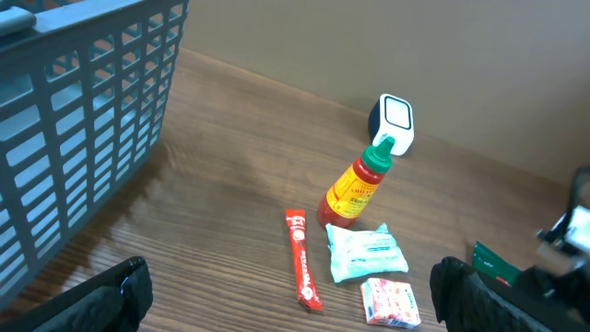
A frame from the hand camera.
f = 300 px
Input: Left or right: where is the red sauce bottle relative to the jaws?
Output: Easy: right.
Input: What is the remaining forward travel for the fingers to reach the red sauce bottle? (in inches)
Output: Roughly 11.8 in ahead of the tips.
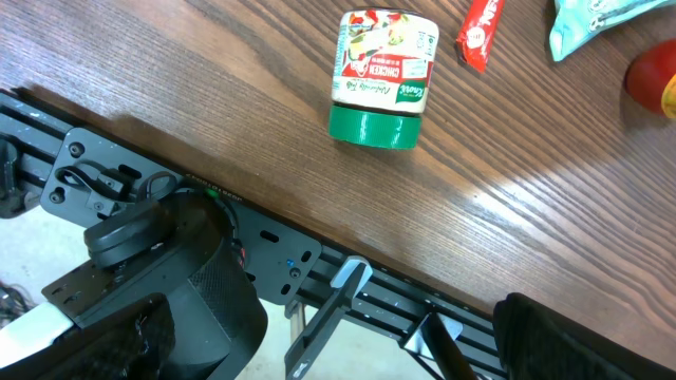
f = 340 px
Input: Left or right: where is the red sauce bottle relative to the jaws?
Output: Easy: right.
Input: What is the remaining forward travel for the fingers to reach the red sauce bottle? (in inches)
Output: Roughly 9.1 in ahead of the tips.
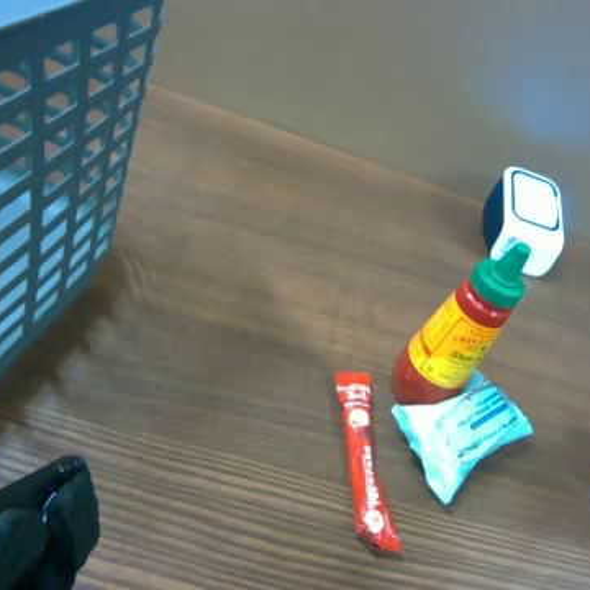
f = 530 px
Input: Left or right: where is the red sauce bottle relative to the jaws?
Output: Easy: right.
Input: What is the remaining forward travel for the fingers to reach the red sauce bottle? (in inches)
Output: Roughly 11.8 in ahead of the tips.
